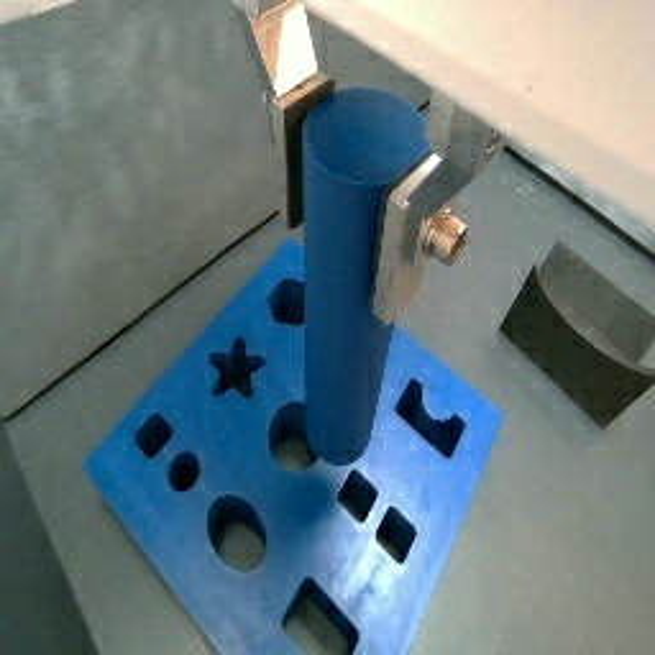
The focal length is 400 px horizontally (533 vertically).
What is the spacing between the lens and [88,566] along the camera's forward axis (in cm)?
29.6

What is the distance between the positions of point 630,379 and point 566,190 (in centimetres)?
26.9

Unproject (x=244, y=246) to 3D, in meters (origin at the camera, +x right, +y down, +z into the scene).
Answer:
(-0.085, -0.071, 0.454)

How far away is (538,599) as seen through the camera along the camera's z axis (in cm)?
31.0

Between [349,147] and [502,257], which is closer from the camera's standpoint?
[349,147]

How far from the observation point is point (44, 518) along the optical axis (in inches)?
12.16

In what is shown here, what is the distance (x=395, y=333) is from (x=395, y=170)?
0.241 metres

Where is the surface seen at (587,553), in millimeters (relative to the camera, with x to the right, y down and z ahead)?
(222, 139, 329)

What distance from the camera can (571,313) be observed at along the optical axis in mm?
439

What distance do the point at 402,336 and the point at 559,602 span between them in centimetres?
19.8

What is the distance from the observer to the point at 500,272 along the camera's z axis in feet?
1.536

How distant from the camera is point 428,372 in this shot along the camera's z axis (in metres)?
0.337

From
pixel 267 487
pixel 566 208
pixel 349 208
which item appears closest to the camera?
pixel 349 208

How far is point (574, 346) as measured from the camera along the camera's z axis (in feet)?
1.218

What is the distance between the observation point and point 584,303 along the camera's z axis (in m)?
0.434

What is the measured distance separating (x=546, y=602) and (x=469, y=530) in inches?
2.61

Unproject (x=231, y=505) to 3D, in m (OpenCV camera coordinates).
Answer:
(-0.065, 0.096, 0.293)

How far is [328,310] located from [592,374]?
1.095ft

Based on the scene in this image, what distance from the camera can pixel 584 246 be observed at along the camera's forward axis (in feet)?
1.642

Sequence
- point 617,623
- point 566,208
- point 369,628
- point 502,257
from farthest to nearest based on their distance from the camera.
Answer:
point 566,208 → point 502,257 → point 617,623 → point 369,628

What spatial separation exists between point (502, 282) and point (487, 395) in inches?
4.82

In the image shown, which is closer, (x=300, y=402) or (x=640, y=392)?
(x=300, y=402)

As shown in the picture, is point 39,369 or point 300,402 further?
point 39,369
